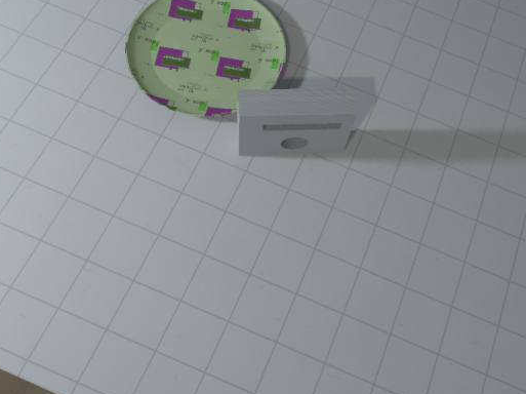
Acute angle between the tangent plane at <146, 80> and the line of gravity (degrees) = 69
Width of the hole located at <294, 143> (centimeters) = 3.0
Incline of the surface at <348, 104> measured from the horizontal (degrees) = 0
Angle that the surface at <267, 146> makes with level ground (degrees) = 90
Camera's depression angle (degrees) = 68
